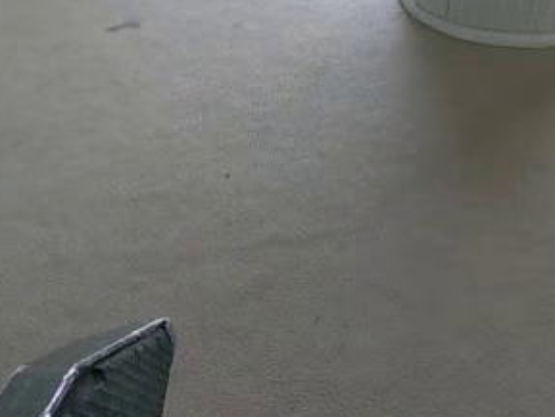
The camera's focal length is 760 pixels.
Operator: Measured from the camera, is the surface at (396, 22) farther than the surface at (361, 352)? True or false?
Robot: True
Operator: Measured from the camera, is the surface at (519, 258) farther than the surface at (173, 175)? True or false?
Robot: False
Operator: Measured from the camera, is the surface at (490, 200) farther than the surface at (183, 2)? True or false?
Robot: False
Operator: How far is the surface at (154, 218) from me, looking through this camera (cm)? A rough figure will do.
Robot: Approx. 16 centimetres
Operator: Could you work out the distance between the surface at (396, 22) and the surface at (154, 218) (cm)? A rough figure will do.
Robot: Approx. 9 centimetres
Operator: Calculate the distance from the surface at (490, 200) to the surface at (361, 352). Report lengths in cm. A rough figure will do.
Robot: Approx. 4 centimetres
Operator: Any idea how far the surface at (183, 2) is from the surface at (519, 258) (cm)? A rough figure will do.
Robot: Approx. 14 centimetres
